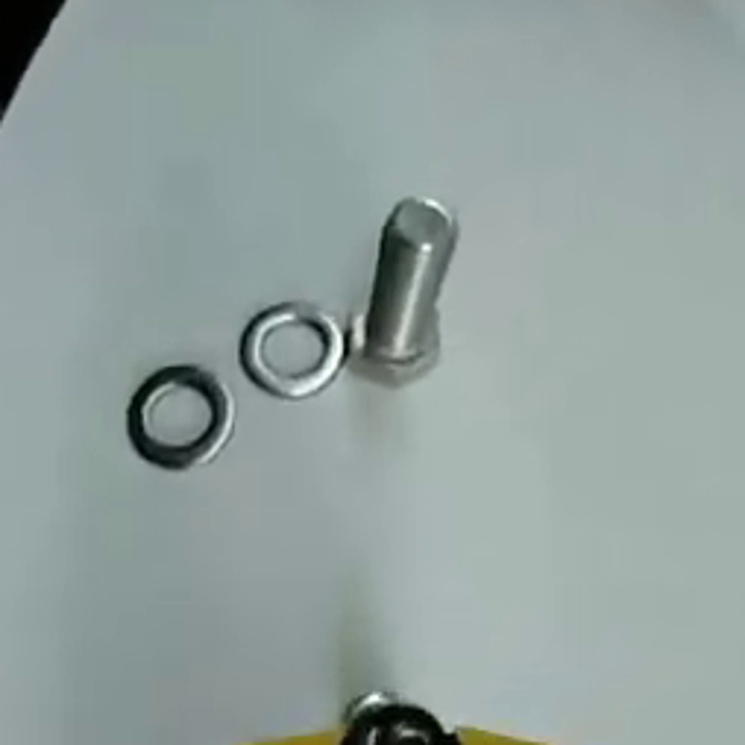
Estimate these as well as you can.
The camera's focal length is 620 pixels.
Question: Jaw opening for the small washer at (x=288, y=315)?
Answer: About 3.5 cm

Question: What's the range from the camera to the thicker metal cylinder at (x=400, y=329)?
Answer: About 18.4 cm

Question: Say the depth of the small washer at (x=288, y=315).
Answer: About 21.0 cm

